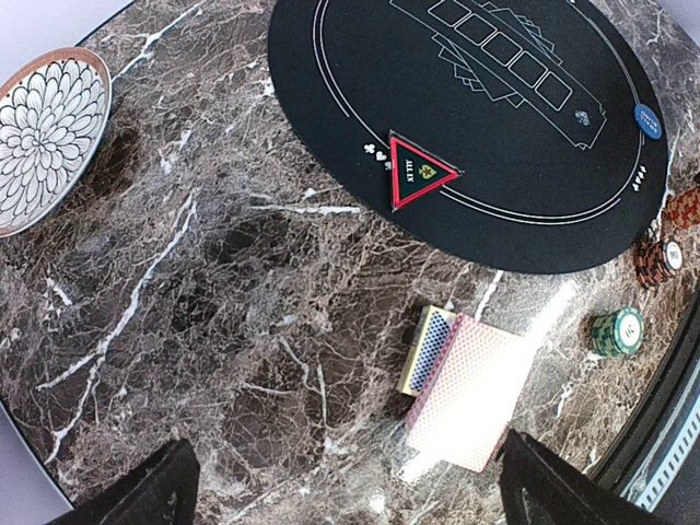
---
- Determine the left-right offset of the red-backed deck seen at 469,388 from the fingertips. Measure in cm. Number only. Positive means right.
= 8.4
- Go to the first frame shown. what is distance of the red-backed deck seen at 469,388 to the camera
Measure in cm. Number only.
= 23.3
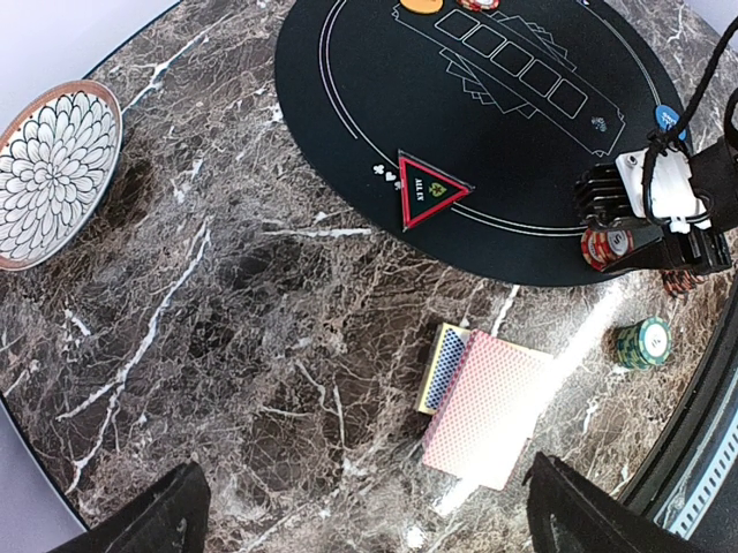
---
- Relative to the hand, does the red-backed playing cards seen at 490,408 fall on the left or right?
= right
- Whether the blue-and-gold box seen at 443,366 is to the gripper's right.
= yes
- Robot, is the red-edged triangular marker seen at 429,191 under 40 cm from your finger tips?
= yes
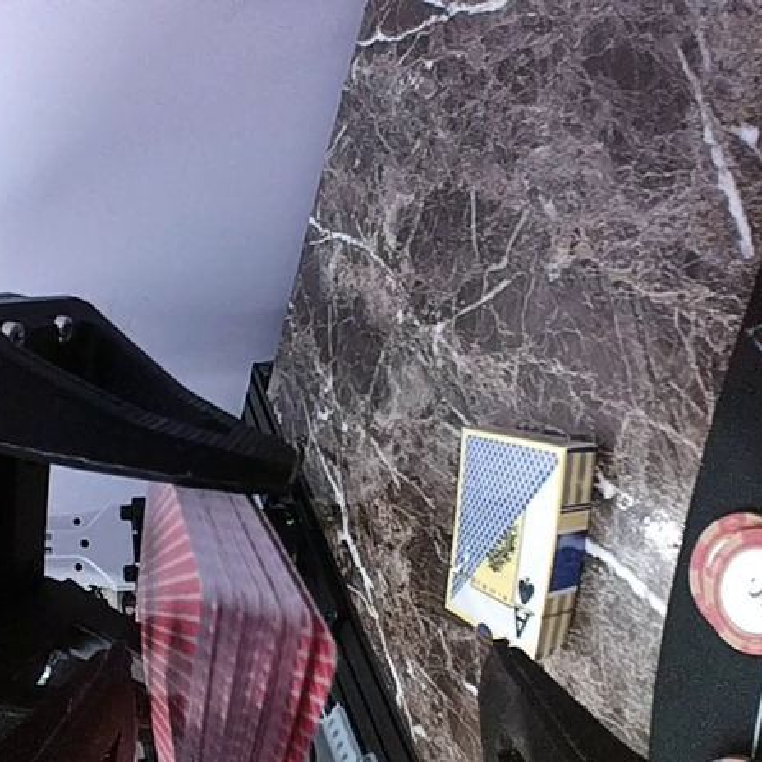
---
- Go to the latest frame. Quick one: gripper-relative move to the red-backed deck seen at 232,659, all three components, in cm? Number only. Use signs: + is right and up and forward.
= [-1.1, 2.4, -1.3]
